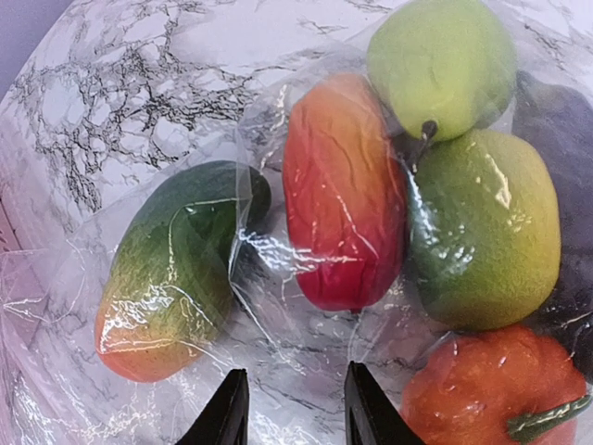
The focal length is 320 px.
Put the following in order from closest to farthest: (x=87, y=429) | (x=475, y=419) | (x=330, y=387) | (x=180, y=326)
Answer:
(x=475, y=419) < (x=180, y=326) < (x=330, y=387) < (x=87, y=429)

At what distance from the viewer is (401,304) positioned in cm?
14.3

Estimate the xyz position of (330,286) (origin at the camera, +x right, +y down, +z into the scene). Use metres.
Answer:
(0.014, 0.023, 0.108)

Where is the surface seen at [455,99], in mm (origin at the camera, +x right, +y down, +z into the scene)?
(52, -38, 87)

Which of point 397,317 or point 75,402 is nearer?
point 397,317

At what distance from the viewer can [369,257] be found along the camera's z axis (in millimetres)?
101

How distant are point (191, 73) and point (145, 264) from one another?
0.156 m

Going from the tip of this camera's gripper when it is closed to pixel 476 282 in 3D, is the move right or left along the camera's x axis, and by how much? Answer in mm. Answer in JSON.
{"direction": "right", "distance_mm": 54}

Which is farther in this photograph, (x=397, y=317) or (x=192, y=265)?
(x=397, y=317)

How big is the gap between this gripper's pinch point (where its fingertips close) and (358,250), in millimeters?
46

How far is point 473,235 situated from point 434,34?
7.4cm

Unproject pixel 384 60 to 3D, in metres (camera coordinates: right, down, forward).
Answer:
(0.037, -0.062, 0.109)

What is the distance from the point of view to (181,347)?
121 mm

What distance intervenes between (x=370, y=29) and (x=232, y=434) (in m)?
0.229

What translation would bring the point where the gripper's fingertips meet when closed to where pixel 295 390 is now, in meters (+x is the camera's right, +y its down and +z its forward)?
(0.000, 0.034, 0.051)

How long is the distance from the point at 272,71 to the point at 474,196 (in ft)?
0.515

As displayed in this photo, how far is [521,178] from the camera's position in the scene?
7.7cm

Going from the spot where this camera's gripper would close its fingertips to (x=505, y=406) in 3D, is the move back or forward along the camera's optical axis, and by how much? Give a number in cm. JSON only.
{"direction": "back", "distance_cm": 1.9}

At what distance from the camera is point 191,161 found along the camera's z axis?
0.191 meters

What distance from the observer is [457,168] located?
0.087 metres

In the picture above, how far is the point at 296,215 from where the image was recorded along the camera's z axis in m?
0.113

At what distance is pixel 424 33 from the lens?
0.098 metres

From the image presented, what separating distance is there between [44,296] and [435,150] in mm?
278

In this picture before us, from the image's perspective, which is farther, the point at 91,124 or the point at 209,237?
the point at 91,124

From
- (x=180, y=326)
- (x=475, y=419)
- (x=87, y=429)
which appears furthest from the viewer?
(x=87, y=429)

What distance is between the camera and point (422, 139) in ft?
0.310

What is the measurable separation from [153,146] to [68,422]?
221 mm
